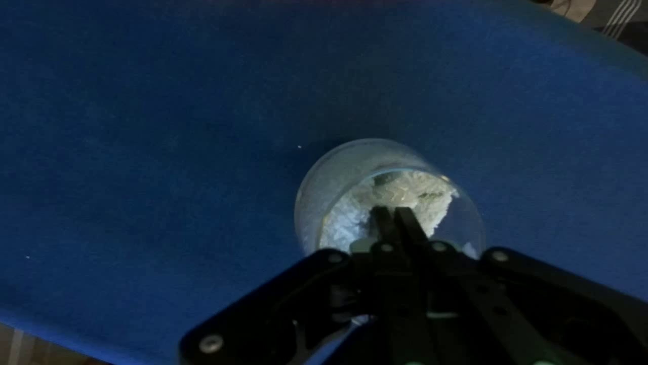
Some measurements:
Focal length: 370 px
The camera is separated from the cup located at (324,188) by 7.2 inches.
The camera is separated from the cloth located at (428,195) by 7.1 inches.
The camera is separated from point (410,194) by 7.0 inches.
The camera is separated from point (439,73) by 9.3 inches.
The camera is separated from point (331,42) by 9.1 inches.
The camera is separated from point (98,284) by 10.3 inches.
